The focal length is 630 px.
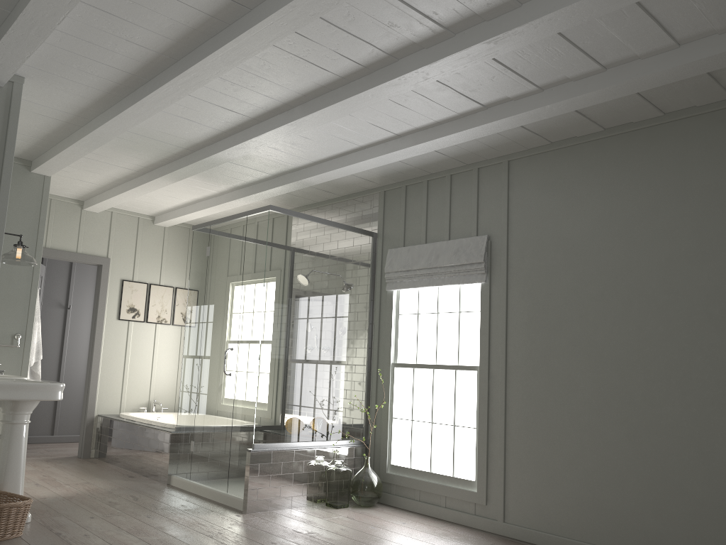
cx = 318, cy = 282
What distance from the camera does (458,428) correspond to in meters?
4.82

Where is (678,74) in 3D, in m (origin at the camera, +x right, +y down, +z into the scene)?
(1.85, -1.07, 3.22)

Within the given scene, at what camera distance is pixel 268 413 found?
15.9 feet

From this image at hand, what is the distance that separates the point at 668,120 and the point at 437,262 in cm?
191

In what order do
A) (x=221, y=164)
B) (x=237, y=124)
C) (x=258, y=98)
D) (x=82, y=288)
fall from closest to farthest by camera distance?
(x=258, y=98) → (x=237, y=124) → (x=221, y=164) → (x=82, y=288)

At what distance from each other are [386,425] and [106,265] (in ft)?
12.1

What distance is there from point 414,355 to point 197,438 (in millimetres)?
1981

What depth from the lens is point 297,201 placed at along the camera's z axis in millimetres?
6463

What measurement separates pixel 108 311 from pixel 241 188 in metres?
2.24

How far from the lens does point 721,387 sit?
3.52 meters

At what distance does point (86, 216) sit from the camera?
6.95 m

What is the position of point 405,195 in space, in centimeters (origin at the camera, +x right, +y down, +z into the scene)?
(76, -77, 553)

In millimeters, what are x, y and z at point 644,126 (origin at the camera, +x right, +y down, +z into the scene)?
(2087, -998, 4023)

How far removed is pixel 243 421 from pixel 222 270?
1321mm

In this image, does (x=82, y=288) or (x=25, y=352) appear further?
(x=82, y=288)

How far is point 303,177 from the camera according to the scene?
5364 mm

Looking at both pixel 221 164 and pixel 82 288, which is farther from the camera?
pixel 82 288

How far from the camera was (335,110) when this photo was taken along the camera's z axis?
3909 mm

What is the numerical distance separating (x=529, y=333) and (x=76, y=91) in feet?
11.4

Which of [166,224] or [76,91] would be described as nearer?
[76,91]

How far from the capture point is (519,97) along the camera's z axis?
3804mm

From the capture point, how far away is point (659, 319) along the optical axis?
12.5 feet

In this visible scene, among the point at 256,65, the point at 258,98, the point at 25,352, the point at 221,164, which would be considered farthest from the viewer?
the point at 25,352
